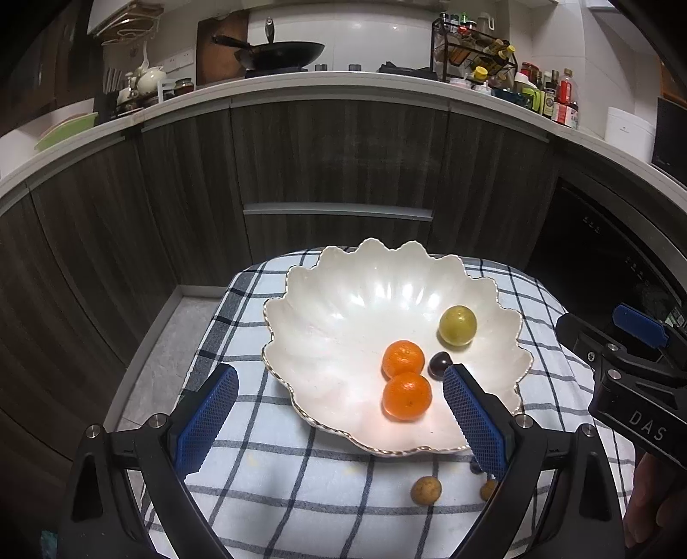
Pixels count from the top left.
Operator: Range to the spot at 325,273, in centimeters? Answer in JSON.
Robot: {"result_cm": 33.1}
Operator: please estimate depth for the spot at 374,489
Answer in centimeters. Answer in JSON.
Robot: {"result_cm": 18.5}
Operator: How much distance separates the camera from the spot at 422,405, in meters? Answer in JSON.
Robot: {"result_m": 0.214}
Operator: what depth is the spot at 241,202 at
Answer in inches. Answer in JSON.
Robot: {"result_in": 29.2}
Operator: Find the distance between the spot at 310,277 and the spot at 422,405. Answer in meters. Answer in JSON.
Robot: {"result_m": 0.193}
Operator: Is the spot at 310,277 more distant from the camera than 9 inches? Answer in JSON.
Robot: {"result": true}
